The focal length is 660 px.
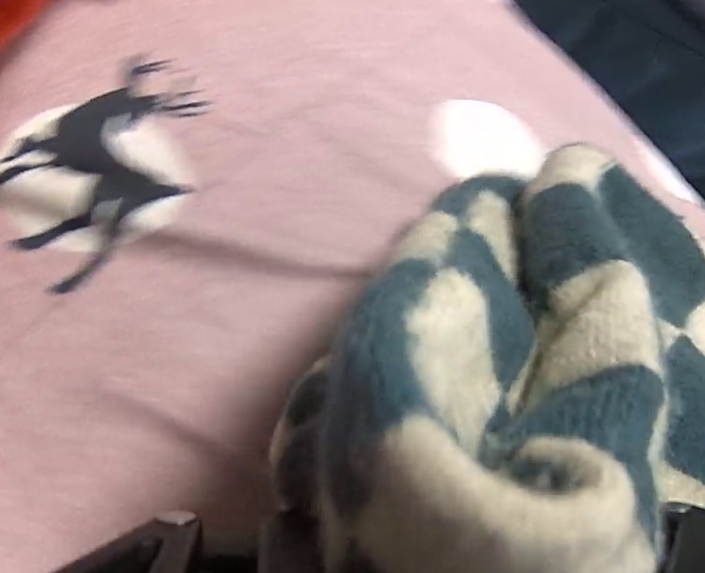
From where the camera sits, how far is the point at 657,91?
73.3 centimetres

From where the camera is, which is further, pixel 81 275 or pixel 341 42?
pixel 341 42

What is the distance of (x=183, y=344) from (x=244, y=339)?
24 mm

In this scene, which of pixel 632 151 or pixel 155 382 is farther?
pixel 632 151

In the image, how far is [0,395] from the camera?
189 mm

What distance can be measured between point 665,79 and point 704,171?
0.430 ft

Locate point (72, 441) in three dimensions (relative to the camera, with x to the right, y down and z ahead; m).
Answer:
(-0.093, 0.048, 0.195)

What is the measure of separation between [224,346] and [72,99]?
11.8 centimetres

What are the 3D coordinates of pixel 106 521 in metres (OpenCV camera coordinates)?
(-0.082, 0.072, 0.190)

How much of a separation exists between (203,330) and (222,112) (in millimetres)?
99

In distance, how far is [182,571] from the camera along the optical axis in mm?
82

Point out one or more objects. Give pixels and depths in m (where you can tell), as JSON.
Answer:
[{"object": "teal-and-cream checkered fuzzy garment", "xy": [573, 362]}, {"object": "pink bedspread", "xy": [88, 372], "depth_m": 0.207}]

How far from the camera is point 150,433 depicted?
8.23 inches

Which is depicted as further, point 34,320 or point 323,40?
point 323,40

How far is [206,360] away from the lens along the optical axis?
228 mm

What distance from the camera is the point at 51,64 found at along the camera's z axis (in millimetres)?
241

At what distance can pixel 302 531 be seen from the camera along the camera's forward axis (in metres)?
0.095

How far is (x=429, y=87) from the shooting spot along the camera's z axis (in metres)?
0.346
